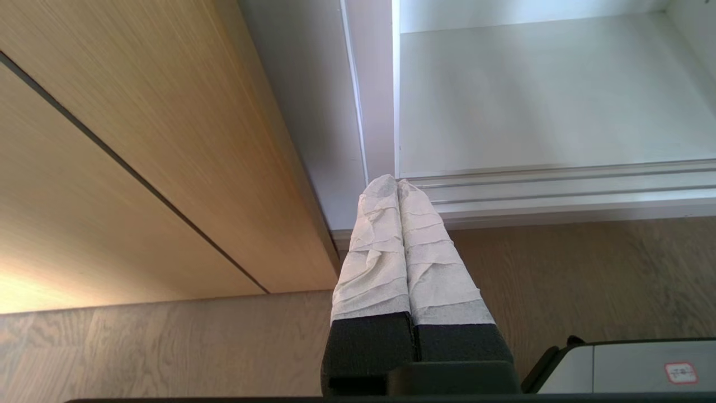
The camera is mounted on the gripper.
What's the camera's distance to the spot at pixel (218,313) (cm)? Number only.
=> 77.3
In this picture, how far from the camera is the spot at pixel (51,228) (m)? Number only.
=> 0.418
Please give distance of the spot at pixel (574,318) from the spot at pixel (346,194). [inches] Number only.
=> 20.6
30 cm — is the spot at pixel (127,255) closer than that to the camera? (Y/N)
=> N.
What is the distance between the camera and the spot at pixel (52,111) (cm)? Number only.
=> 26.3
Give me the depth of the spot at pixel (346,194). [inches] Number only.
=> 24.5
